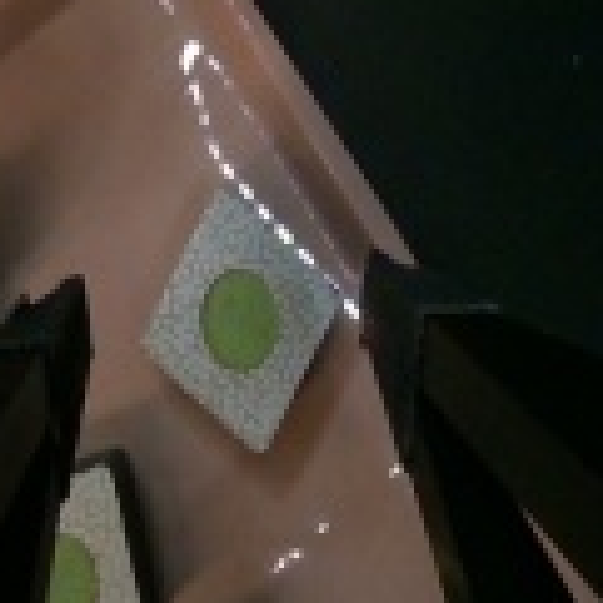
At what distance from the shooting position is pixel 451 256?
21.5 cm

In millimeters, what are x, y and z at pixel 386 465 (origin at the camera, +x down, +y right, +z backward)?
(32, 21, -210)

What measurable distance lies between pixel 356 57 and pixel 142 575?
115 millimetres

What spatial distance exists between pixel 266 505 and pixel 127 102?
0.088 m

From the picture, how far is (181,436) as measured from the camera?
0.205m

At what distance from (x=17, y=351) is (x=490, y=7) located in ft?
0.514

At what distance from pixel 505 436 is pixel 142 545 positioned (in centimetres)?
12.1

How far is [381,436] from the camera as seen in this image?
21.0 centimetres

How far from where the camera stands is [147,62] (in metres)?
0.205

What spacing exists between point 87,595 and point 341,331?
0.265 feet

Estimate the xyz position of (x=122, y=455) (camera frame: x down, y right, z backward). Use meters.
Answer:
(0.030, -0.046, -0.198)

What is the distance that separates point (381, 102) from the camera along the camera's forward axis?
21.3 centimetres

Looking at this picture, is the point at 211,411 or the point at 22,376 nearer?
the point at 22,376

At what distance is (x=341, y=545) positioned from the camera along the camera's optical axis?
209 millimetres

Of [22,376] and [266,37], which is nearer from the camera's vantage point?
[22,376]

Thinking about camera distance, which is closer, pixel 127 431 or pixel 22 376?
pixel 22 376

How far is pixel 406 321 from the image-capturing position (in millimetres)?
127

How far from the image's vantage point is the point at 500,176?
217 mm

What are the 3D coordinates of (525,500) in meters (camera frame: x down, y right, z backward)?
(0.017, 0.026, -0.096)

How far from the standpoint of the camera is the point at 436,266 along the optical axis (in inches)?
8.46

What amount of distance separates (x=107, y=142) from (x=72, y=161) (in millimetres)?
10
